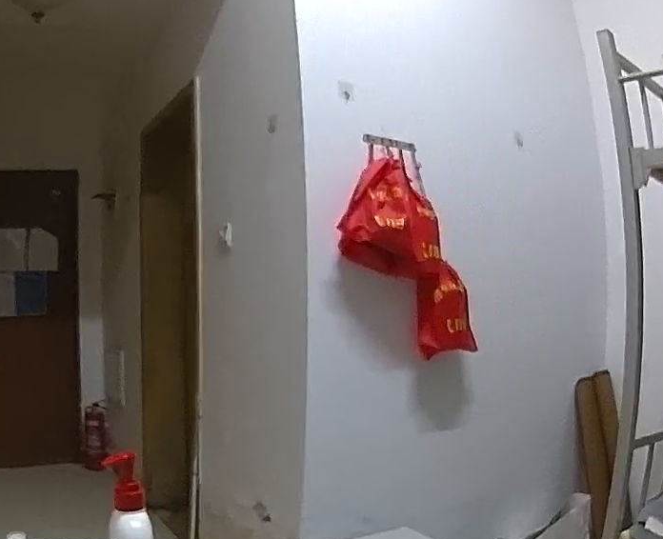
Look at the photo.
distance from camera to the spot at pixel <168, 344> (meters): 2.9
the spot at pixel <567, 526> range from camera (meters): 2.0
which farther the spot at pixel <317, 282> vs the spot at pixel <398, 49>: spot at pixel <398, 49>
